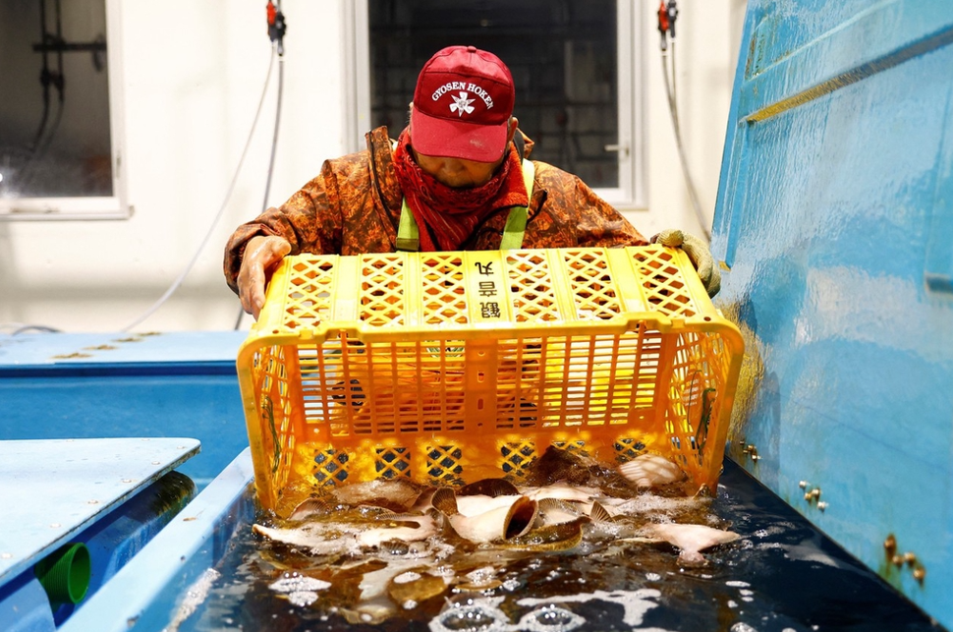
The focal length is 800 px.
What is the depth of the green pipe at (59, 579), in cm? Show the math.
Endpoints: (38, 580), (89, 552)
True span: about 10.0 cm
Span in pixels = sqrt((89 - 38)^2 + (580 - 552)^2) = 58 px
Distance = focal length * true span / span in pixels = 800 * 10.0 / 58 = 137.9 cm
